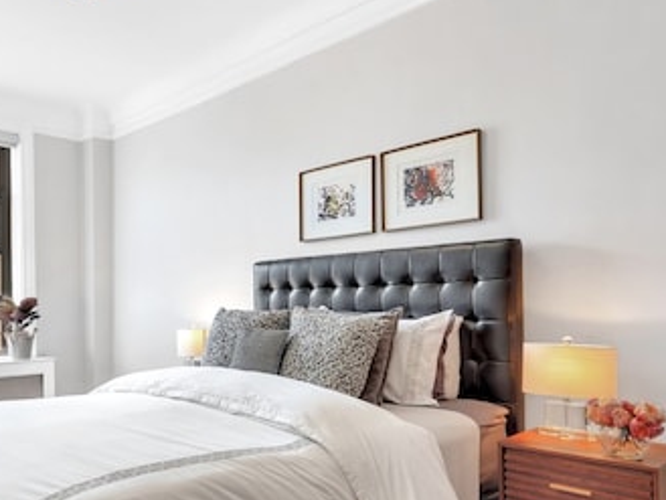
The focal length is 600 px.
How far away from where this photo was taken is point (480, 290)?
2.77 meters

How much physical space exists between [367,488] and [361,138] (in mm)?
2110

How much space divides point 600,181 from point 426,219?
75 centimetres

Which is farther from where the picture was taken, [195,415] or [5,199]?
[5,199]

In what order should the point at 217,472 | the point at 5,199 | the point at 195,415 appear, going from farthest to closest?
the point at 5,199 → the point at 195,415 → the point at 217,472

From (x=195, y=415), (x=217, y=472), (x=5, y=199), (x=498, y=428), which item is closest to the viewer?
(x=217, y=472)

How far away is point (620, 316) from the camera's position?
2588mm

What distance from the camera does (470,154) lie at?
119 inches

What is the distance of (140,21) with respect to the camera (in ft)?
11.8

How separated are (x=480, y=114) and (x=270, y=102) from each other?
55.9 inches

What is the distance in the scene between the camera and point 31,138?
4658mm

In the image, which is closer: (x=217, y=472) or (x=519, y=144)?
(x=217, y=472)

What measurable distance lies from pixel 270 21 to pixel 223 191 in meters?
1.10

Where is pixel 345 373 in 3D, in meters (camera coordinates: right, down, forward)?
(0.04, 0.50, 2.42)

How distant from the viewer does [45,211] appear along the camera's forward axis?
4692 millimetres

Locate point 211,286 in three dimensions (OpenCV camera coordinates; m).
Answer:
(-0.86, 0.26, 4.13)

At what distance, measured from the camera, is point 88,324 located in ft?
15.8

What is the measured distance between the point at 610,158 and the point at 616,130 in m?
0.11

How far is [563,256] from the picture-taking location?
8.98 feet

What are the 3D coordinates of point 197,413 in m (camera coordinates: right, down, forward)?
(-0.49, 0.60, 2.09)

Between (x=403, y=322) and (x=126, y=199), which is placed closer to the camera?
(x=403, y=322)

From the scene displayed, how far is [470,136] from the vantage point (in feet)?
9.90

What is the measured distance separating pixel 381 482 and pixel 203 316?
2562mm
